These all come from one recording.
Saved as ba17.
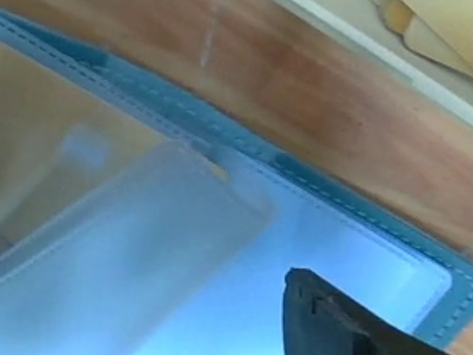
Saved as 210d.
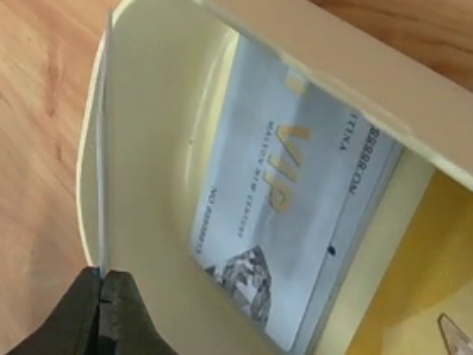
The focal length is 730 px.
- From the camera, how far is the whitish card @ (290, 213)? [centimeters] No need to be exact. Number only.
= 21
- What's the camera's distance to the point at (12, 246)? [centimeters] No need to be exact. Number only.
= 40
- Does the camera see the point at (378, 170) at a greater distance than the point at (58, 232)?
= nope
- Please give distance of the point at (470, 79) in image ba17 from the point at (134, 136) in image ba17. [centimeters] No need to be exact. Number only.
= 7
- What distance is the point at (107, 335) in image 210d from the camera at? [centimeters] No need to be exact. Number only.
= 10
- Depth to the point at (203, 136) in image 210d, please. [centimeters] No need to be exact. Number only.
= 23
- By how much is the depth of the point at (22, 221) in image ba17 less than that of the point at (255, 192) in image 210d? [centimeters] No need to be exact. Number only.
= 8
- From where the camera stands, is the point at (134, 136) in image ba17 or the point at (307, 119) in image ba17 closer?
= point at (134, 136) in image ba17
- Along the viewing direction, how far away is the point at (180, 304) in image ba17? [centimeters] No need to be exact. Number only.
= 15
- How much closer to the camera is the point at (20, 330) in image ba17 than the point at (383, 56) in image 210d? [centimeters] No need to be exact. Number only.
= 3
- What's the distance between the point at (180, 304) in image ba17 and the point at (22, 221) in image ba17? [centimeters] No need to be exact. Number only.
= 4
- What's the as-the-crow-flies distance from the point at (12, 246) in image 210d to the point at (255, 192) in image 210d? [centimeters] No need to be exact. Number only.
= 23
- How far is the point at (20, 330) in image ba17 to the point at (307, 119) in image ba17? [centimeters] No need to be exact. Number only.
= 7
